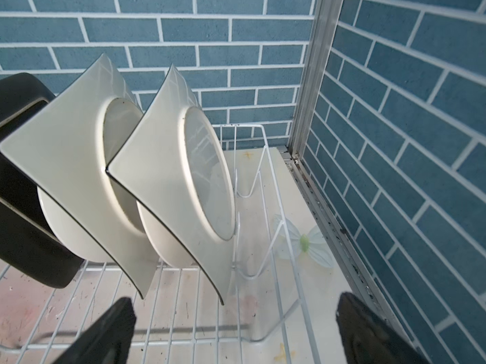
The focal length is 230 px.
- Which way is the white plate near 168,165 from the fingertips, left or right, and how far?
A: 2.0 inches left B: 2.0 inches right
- A
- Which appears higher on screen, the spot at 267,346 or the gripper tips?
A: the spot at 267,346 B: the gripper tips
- B
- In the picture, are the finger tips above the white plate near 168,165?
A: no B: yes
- A
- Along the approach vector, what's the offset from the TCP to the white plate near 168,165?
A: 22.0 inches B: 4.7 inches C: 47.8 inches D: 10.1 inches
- B
